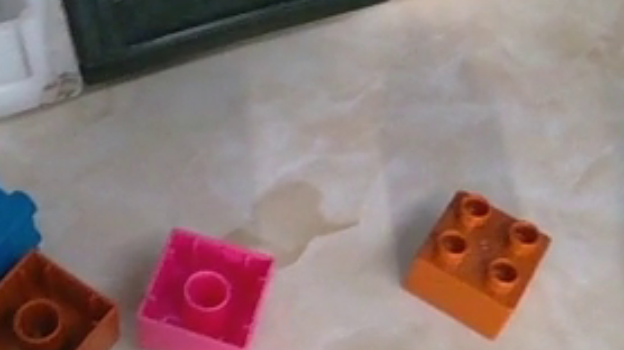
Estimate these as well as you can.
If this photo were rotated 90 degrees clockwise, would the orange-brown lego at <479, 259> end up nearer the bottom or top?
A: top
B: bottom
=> B: bottom
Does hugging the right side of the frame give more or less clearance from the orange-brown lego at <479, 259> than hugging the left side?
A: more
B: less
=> B: less
